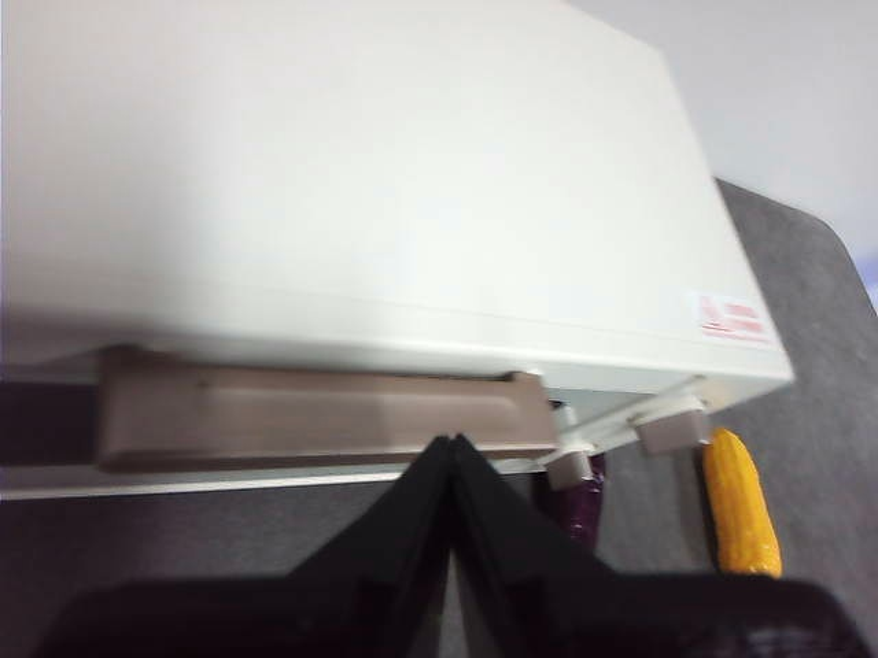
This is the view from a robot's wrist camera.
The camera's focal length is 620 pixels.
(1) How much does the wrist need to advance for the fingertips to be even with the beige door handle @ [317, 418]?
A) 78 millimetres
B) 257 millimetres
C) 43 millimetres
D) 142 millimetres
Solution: C)
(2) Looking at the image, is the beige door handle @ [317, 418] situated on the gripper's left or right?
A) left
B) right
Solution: A)
